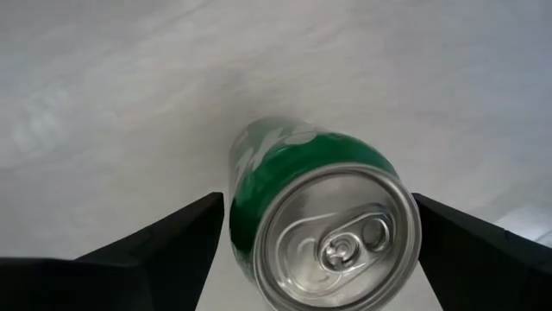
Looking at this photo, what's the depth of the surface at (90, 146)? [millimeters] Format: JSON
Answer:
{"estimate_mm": 179}
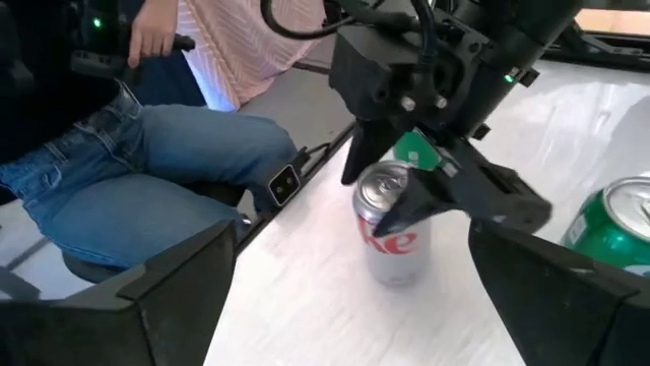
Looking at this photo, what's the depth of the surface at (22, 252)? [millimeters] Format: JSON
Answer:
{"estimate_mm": 1562}
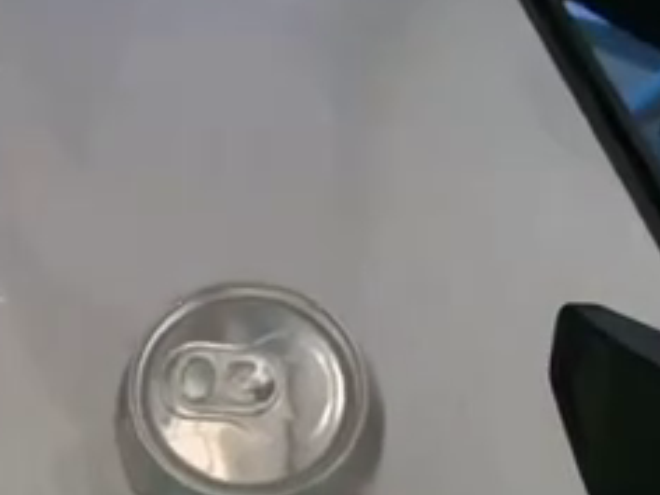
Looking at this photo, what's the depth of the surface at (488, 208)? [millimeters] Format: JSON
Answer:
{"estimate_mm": 390}
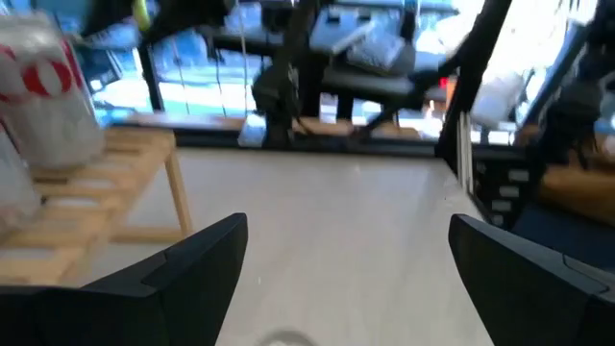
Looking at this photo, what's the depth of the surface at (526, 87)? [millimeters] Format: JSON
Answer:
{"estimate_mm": 2825}
